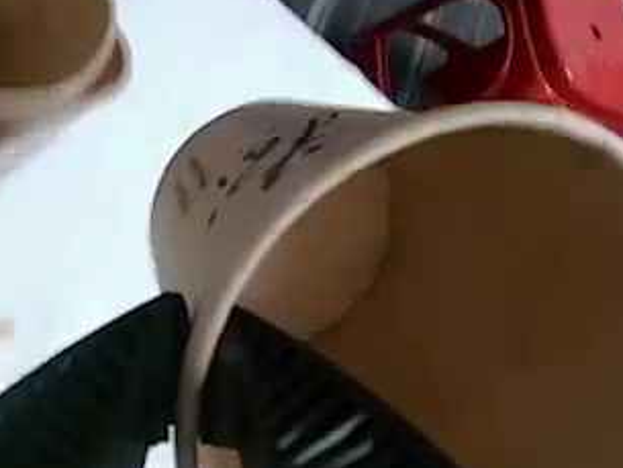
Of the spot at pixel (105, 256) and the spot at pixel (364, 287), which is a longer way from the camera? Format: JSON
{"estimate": "spot at pixel (105, 256)"}
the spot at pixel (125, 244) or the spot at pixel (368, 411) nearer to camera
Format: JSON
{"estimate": "spot at pixel (368, 411)"}
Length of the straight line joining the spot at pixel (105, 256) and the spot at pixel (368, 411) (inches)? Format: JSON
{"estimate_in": 12.2}
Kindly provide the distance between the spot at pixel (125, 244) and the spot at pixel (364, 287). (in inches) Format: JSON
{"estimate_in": 9.0}
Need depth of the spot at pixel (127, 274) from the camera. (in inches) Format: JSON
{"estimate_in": 16.1}
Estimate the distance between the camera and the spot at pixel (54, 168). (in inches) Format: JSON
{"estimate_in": 15.8}
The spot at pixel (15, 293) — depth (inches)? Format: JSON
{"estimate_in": 14.6}
